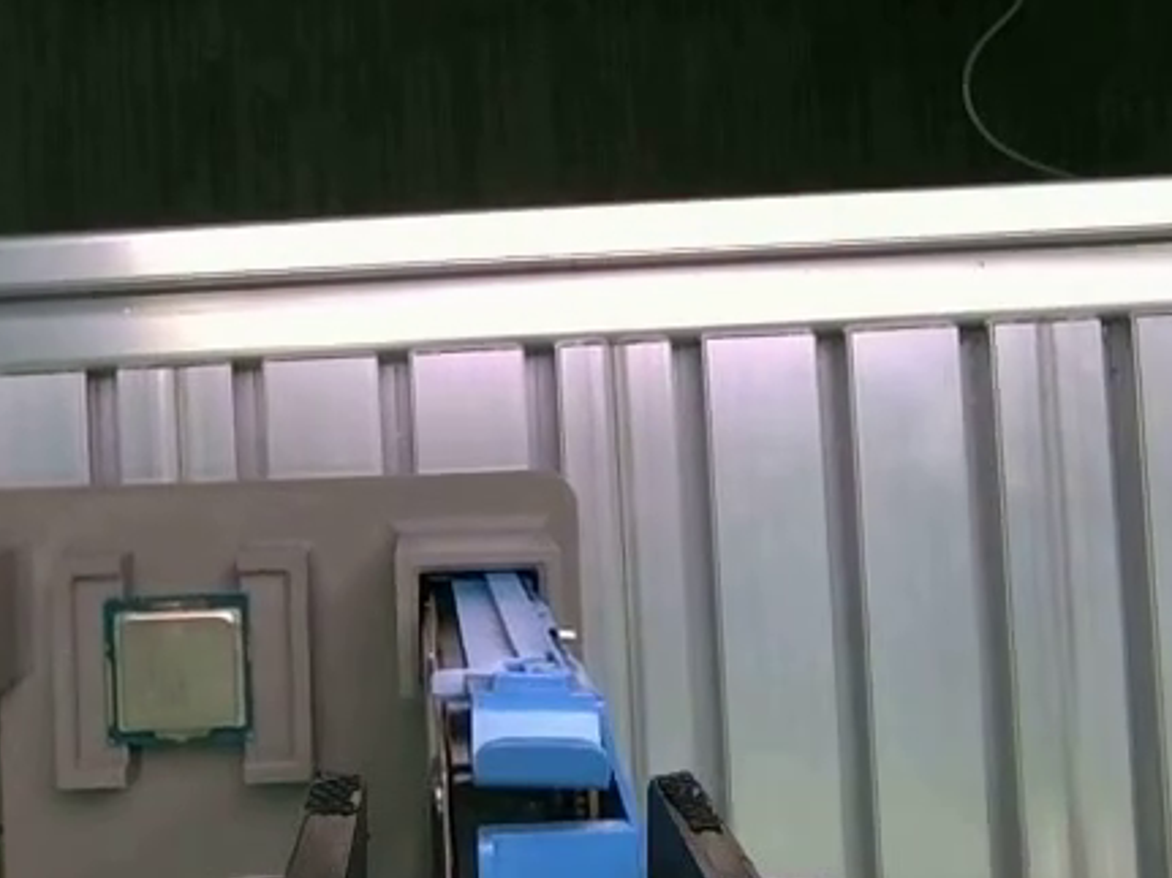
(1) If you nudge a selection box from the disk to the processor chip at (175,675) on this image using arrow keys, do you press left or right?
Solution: left
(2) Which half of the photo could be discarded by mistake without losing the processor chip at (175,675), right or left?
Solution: right
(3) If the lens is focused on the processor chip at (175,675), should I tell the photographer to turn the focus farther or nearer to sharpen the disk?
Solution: nearer
